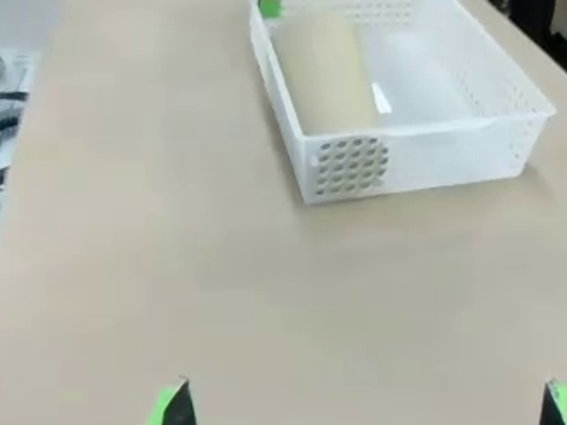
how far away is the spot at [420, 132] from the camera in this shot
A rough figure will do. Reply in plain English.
44 cm, roughly.
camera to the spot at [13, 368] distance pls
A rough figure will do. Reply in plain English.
It's 37 cm away.
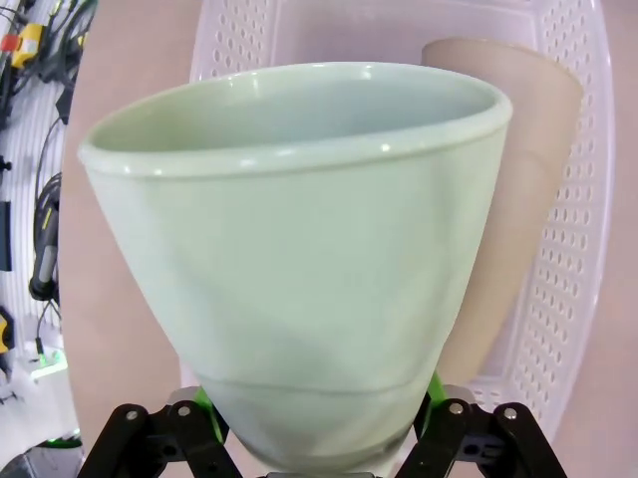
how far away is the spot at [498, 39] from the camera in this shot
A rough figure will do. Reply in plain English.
20 cm, roughly.
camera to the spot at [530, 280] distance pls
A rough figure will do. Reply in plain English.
It's 21 cm away.
